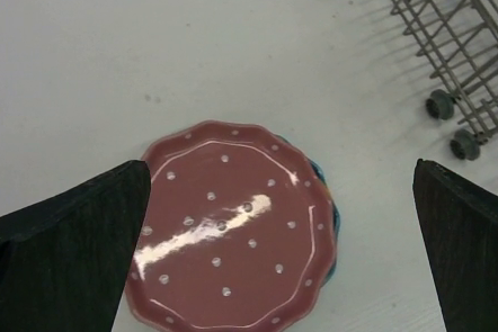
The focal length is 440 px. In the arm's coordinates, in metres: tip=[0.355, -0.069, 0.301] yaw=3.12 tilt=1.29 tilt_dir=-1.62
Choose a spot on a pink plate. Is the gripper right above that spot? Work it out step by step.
Pink plate: pixel (229, 234)
Spot straight below the gripper: (257, 254)
Error right in the picture ≈ -0.025 m
Error up in the picture ≈ 0.015 m
Picture right, in the arm's axes = (cos(yaw), sin(yaw)) = (cos(3.12), sin(3.12)) = (-1.000, 0.022)
Picture up, in the arm's axes = (-sin(yaw), cos(yaw)) = (-0.022, -1.000)
Move = error right × picture right + error up × picture up = -0.025 × (-1.000, 0.022) + 0.015 × (-0.022, -1.000) = (0.025, -0.016) m
Target = tip + move = (0.355, -0.069) + (0.025, -0.016) = (0.380, -0.085) m
Distance to move = √(0.025² + (-0.016)²) = 0.030 m
Lined up (within 0.02 m)? 0.030 ≥ 0.02, so no
